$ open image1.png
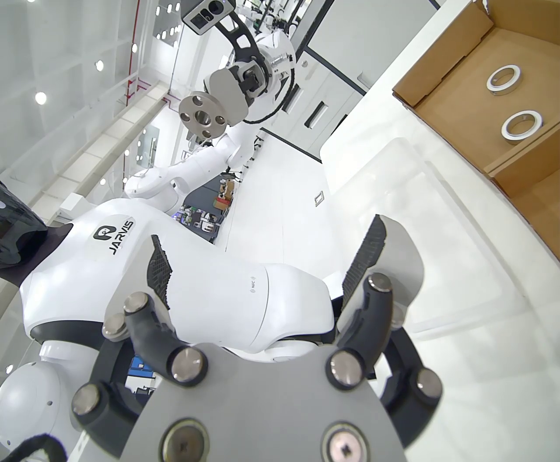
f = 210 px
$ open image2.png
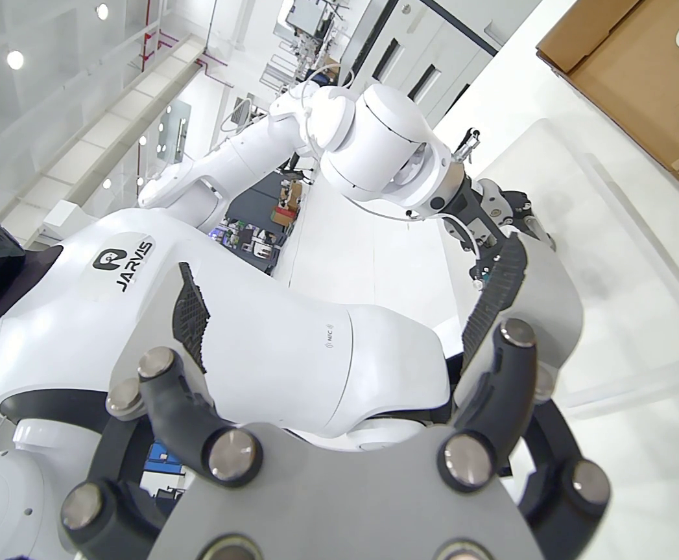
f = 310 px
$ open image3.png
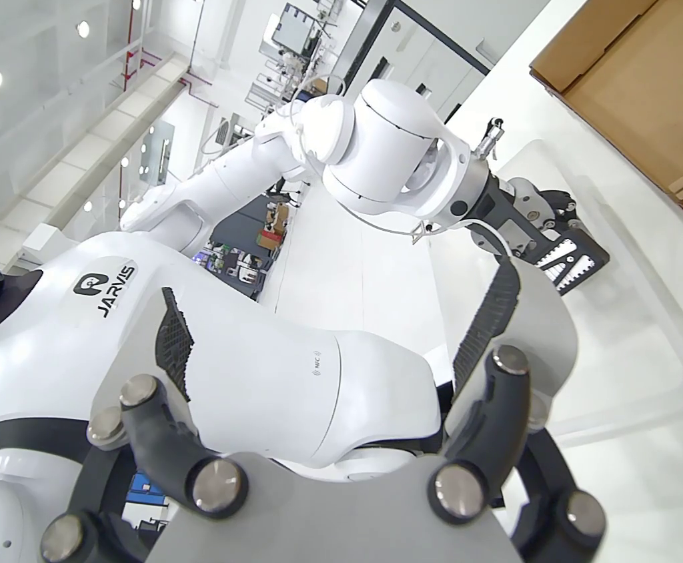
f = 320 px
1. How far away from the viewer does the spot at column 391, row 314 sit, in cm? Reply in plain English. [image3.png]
Its depth is about 201.8 cm.
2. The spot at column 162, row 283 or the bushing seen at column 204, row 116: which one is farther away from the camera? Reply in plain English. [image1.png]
The farther one is the bushing seen at column 204, row 116.
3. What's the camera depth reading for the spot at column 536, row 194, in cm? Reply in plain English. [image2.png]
42.6 cm, roughly.
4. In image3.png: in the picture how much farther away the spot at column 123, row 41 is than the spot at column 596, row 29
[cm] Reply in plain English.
The gap is 434.7 cm.
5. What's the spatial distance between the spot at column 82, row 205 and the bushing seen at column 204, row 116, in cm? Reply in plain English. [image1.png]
About 515.4 cm.
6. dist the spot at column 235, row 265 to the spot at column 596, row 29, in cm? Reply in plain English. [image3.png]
Just about 468.9 cm.
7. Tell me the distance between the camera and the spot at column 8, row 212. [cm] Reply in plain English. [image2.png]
393.0 cm.
